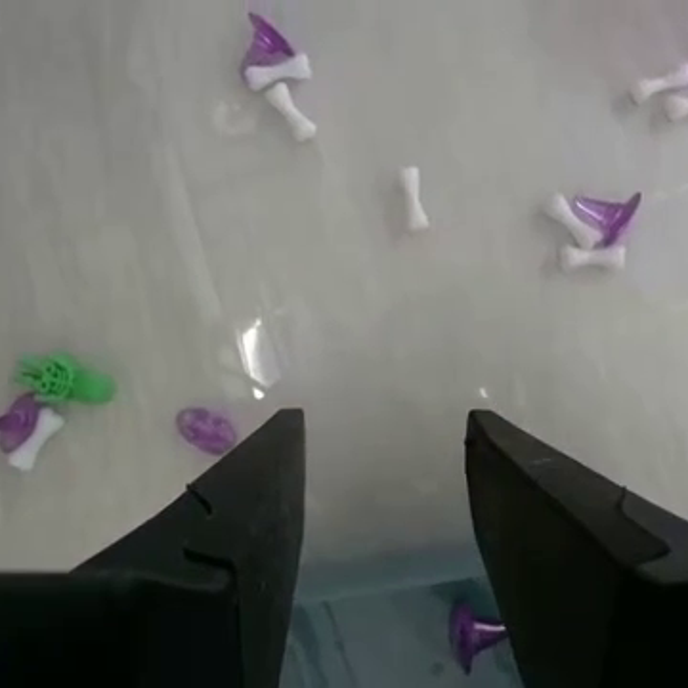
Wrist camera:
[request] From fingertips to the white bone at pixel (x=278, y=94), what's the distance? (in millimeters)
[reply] 179
